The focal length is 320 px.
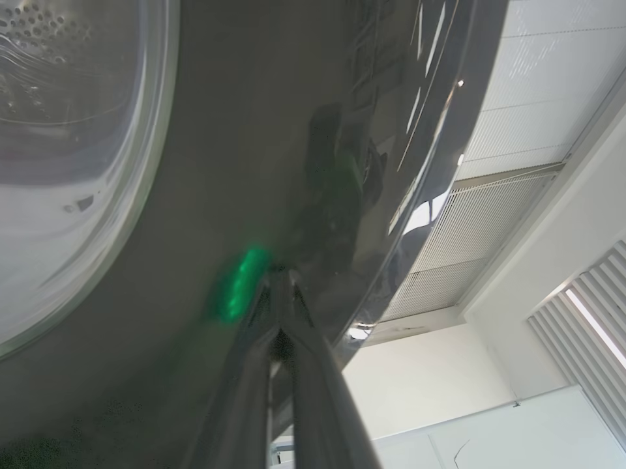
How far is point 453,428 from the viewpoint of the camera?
53.88 inches

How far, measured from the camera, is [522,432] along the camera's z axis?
53.39 inches

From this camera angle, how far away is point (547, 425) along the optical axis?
1.373 m

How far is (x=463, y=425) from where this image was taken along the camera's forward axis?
54.09 inches

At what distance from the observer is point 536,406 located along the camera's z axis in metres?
1.423

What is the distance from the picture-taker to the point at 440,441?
1.340m

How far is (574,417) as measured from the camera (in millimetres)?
1389

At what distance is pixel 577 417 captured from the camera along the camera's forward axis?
1.389 meters

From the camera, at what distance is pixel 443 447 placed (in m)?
1.328
